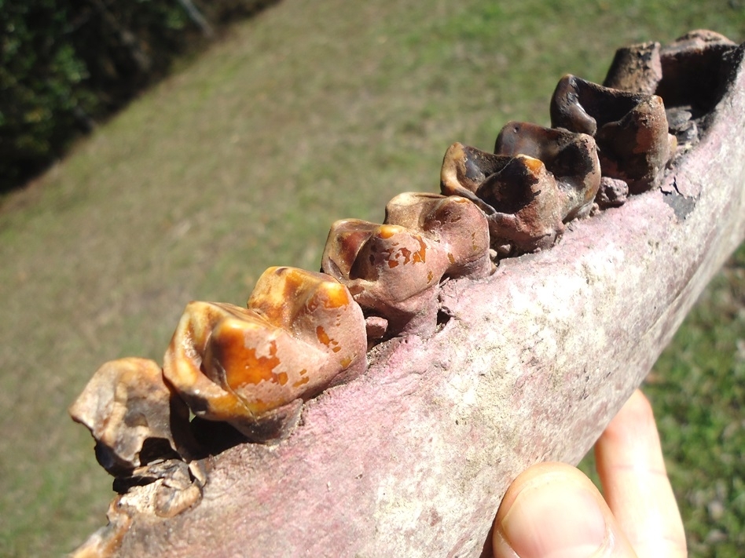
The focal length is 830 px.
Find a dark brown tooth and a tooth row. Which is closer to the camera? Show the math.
Dark brown tooth: at (617, 128), depth ≈ 12.2 cm
Tooth row: at (400, 262), depth ≈ 10.1 cm
Comparison: 10.1 < 12.2
Closer to the camera: tooth row
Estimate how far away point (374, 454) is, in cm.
10.0
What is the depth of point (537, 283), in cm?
11.0
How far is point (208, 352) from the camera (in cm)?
9.2
